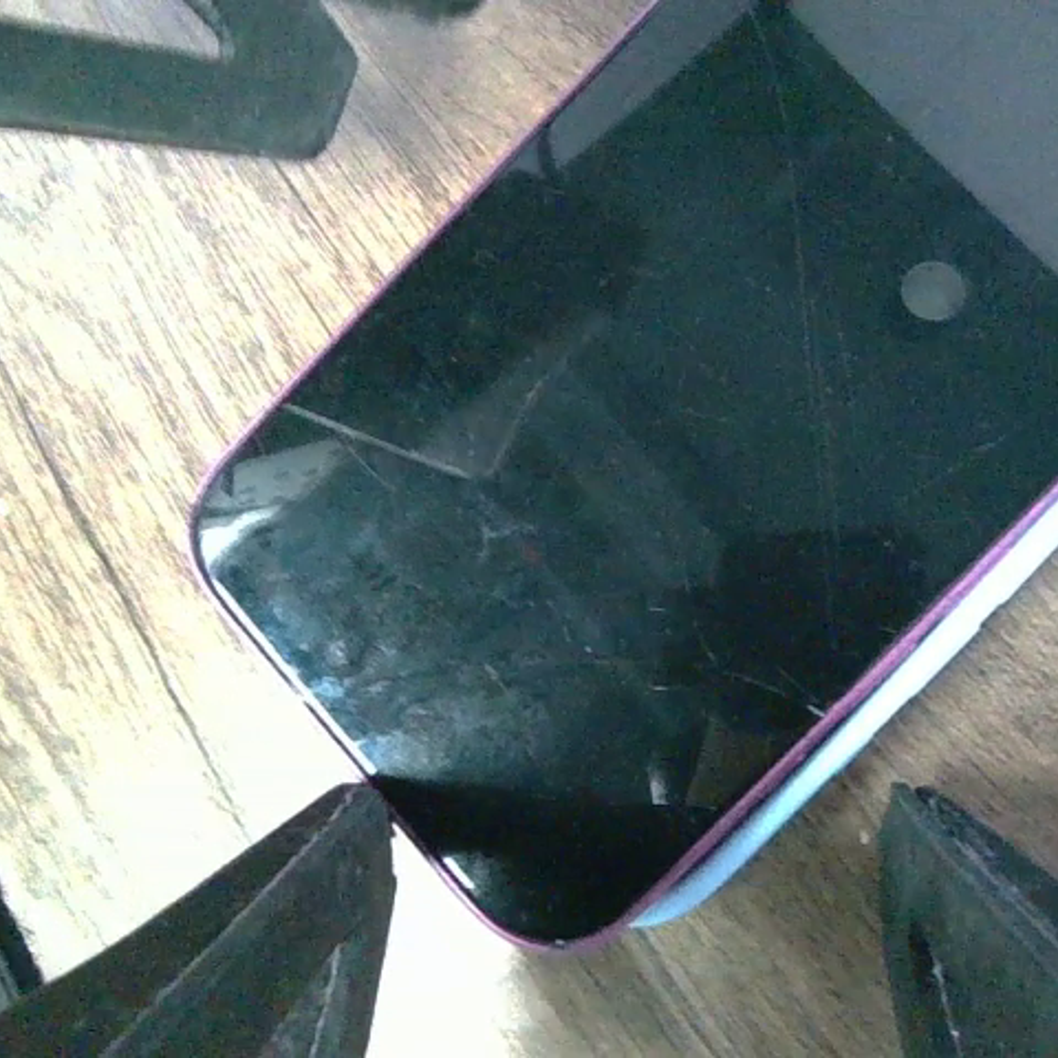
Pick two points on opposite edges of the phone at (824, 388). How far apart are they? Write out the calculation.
Real span: about 7.4 cm
Endpoints: (547, 120), (1021, 578)
Span in the image = sqrt((1021 - 547)^2 + (578 - 120)^2) = 659 px
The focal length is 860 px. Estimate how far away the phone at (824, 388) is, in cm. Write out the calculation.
Distance = focal length * real span / span in the image = 860 * 7.4 / 659 = 9.7 cm
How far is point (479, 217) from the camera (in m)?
0.10
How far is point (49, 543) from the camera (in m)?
0.14
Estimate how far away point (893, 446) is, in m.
0.09
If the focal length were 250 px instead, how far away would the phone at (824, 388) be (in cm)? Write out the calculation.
Distance = focal length * real span / span in the image = 250 * 7.4 / 659 = 2.8 cm
